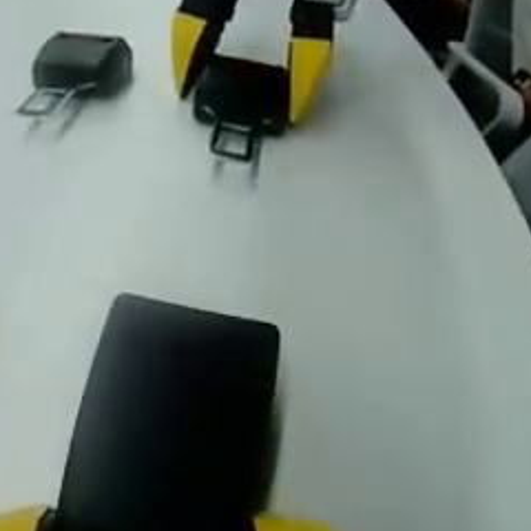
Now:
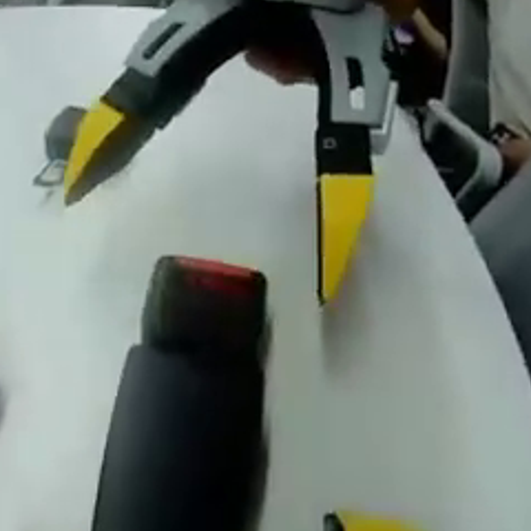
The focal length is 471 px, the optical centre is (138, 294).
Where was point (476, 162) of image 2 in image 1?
[498, 105]
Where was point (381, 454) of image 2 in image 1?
[406, 423]
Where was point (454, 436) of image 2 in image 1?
[487, 404]
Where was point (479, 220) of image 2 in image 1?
[507, 165]
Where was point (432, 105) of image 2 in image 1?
[452, 46]
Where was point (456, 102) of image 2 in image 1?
[478, 45]
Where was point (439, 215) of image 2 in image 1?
[465, 154]
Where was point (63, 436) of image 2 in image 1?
[35, 399]
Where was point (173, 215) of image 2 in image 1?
[171, 145]
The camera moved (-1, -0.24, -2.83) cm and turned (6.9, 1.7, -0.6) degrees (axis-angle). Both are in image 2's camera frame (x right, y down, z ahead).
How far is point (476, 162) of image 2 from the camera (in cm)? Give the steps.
Match in image 1: (498, 105)
Lens distortion: too large to triangulate
Estimated depth ≈ 63.5 cm
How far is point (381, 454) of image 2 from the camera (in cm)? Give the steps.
Match in image 1: (406, 423)
Lens distortion: too large to triangulate
Estimated depth ≈ 16.8 cm
